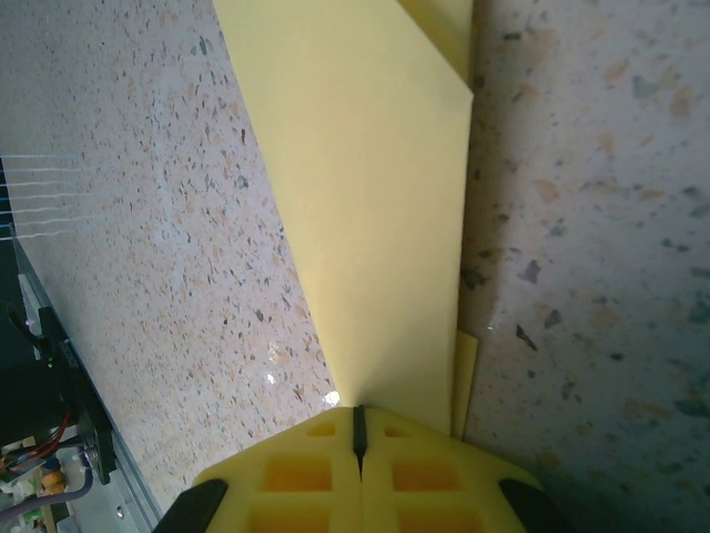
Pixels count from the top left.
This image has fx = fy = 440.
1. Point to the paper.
(366, 200)
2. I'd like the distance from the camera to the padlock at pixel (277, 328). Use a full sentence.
I don't see the padlock anywhere in the frame.
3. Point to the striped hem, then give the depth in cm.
The camera can't see the striped hem from here.
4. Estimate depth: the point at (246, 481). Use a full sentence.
From the lens, the point at (246, 481) is about 6.2cm away.
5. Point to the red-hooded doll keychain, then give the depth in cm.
I can't answer that: there isn't a red-hooded doll keychain in the photo.
